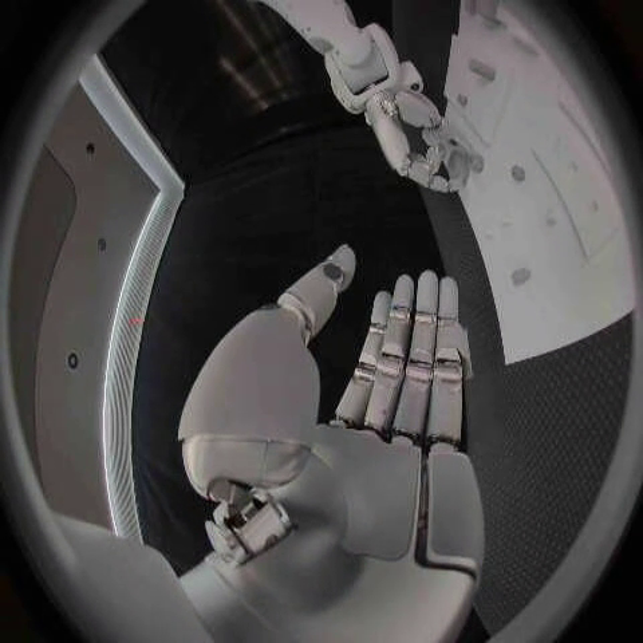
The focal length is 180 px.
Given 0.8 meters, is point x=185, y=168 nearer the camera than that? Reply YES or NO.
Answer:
NO.
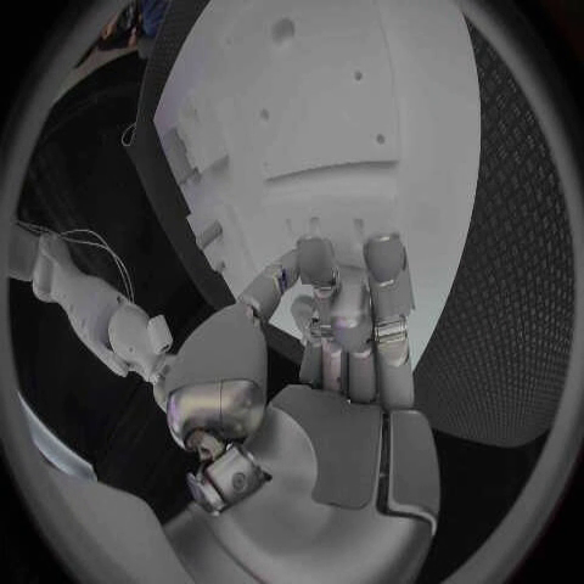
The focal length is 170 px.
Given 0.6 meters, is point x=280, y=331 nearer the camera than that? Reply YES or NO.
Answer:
YES.
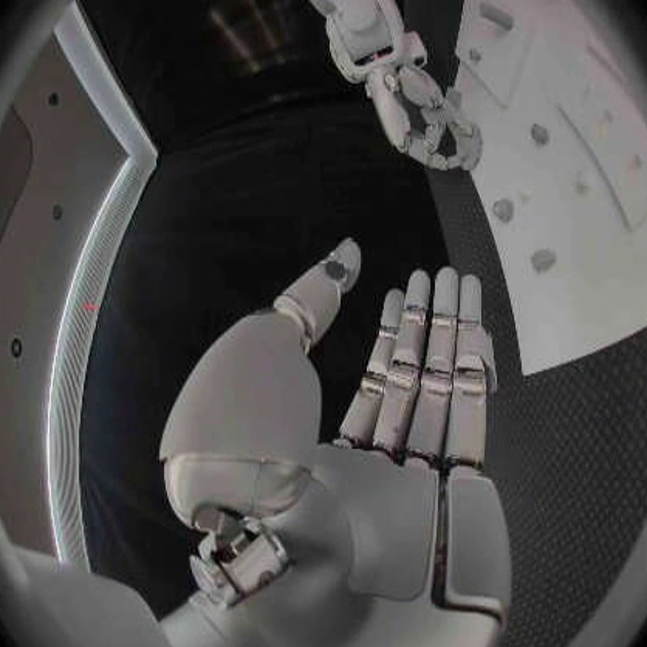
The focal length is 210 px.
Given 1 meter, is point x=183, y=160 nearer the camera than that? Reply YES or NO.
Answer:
NO.
